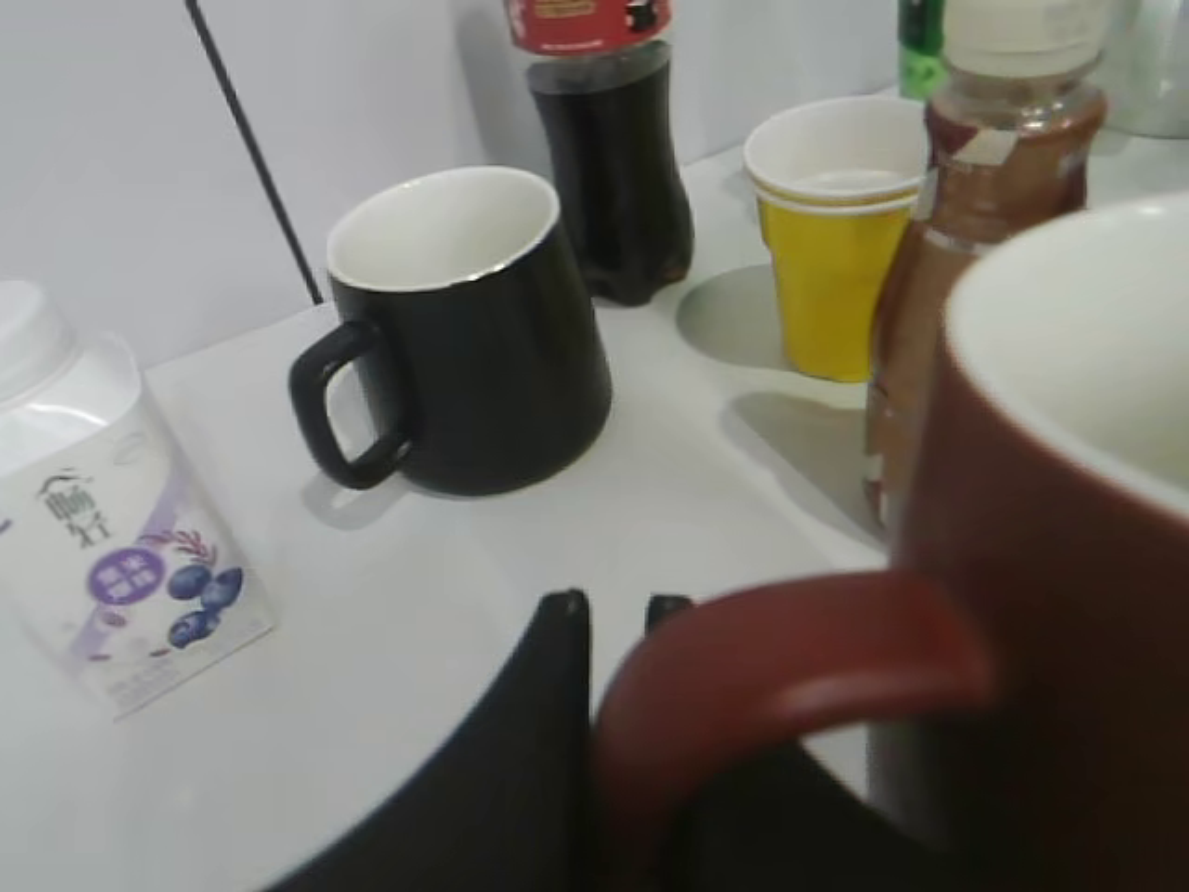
1. How wide is the black mug at pixel [469, 329], for grasping purposes in mm? A rough figure will do. Leave out the unit.
103
2. Please tell me the depth of the white yogurt bottle at pixel [125, 577] as seen from the camera. (in mm) A rough figure will do. Leave out the unit.
254
